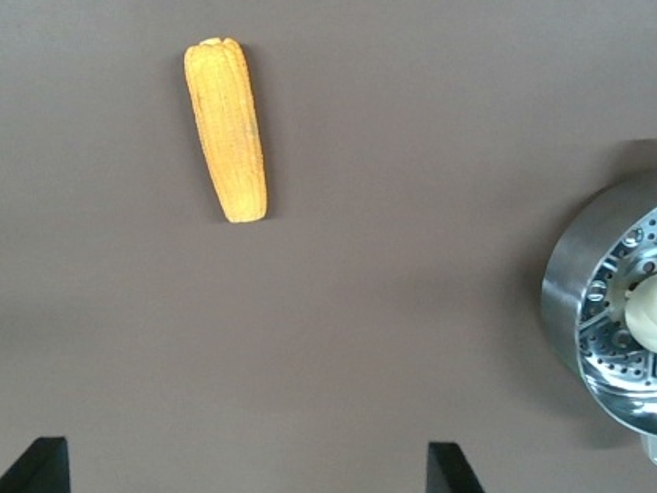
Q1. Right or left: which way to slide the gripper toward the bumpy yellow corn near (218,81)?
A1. left

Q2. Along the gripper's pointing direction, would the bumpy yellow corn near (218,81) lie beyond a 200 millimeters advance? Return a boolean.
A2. true

